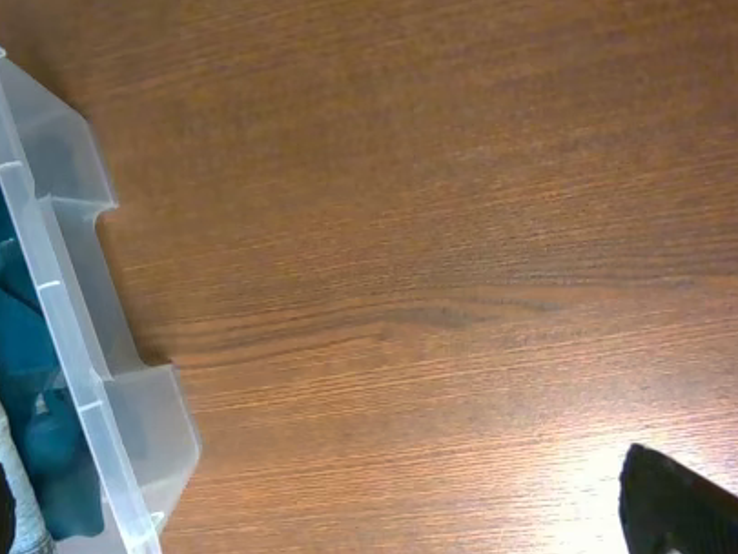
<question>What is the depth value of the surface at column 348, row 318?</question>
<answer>0.36 meters</answer>
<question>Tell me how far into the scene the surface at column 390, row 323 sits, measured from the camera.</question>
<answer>0.36 meters</answer>
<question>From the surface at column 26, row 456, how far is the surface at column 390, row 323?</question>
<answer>0.21 meters</answer>
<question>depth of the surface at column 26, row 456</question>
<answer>0.29 meters</answer>
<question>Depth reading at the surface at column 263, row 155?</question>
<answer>0.36 meters</answer>
